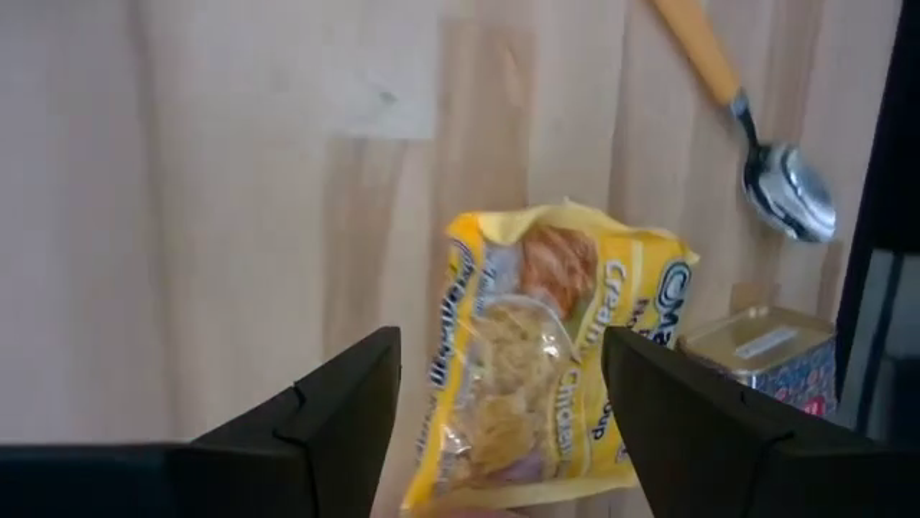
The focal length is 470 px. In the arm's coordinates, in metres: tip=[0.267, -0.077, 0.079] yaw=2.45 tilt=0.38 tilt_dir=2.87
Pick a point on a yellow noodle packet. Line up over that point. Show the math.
Yellow noodle packet: pixel (561, 274)
Going straight down, the gripper lands at: (413, 268)
Gap right in the picture ≈ 0.046 m
Gap up in the picture ≈ 0.003 m
Picture right, in the arm's axes = (cos(yaw), sin(yaw)) = (cos(2.45), sin(2.45)) = (-0.770, 0.638)
Picture up, in the arm's axes = (-sin(yaw), cos(yaw)) = (-0.638, -0.770)
Move = gap right × picture right + gap up × picture up = 0.046 × (-0.770, 0.638) + 0.003 × (-0.638, -0.770) = (-0.037, 0.027) m
Goal = tip + move = (0.267, -0.077) + (-0.037, 0.027) = (0.230, -0.050) m
Length of the move = √((-0.037)² + 0.027²) = 0.046 m
Lined up already (within 0.02 m)? 0.046 ≥ 0.02, so no
